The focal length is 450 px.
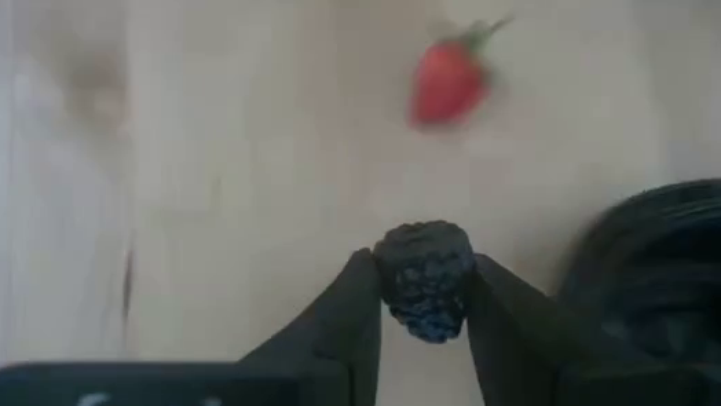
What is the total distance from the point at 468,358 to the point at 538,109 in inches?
4.67

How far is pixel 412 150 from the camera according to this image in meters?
0.20

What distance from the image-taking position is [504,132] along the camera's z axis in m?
0.20

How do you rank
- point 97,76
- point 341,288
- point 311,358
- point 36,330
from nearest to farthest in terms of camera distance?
point 311,358, point 341,288, point 36,330, point 97,76

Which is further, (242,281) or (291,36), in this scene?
(291,36)

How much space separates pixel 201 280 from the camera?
0.606ft

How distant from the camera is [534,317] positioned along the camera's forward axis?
0.235 ft

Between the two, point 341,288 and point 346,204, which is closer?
point 341,288

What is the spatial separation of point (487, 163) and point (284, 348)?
0.16m

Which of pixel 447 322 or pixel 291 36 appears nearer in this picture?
pixel 447 322

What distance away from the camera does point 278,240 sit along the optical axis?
7.45 inches

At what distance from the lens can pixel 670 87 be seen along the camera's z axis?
0.702ft

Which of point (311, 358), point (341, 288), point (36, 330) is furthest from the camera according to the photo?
point (36, 330)

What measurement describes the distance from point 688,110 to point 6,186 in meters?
0.31

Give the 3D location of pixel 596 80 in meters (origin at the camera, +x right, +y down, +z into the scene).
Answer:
(0.115, -0.060, 0.213)

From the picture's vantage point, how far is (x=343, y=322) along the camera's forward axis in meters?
0.07

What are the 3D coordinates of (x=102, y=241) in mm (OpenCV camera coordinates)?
(-105, 16, 186)

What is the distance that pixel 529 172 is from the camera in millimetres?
201

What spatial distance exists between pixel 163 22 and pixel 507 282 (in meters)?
0.20

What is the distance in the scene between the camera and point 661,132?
8.20 inches

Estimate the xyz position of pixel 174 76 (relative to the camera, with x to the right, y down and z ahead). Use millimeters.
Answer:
(-83, -56, 203)

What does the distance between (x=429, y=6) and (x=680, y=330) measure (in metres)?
0.18

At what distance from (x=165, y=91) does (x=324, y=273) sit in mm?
106
